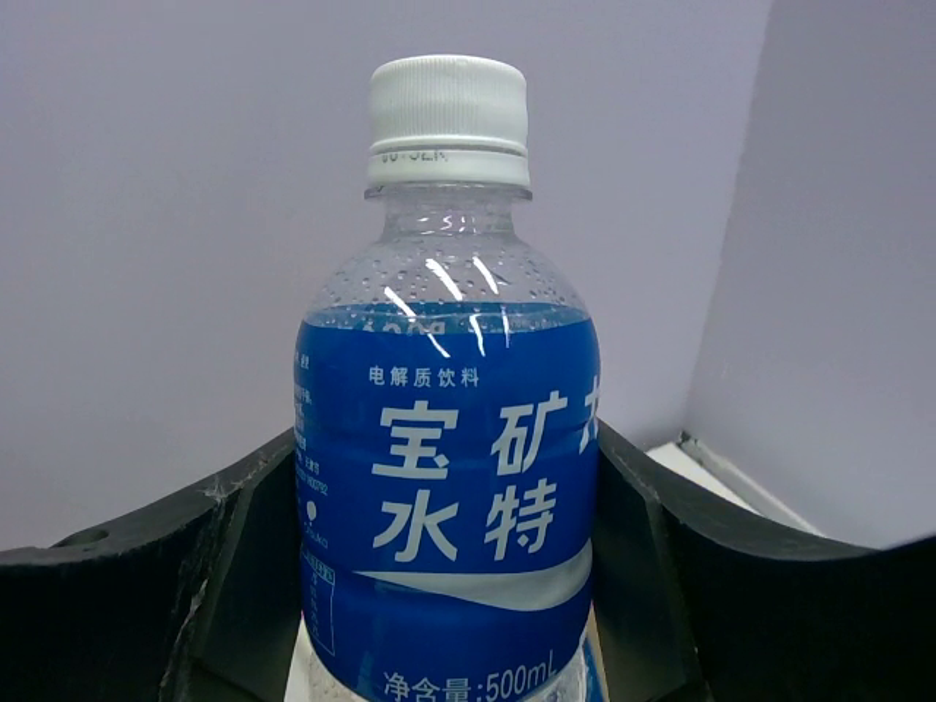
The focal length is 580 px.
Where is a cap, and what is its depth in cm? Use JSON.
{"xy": [446, 113], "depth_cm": 10.5}
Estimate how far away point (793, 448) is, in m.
0.628
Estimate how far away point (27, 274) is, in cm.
35.6
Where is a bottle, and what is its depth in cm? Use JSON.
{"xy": [446, 350], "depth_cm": 9.5}
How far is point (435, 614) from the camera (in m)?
0.098
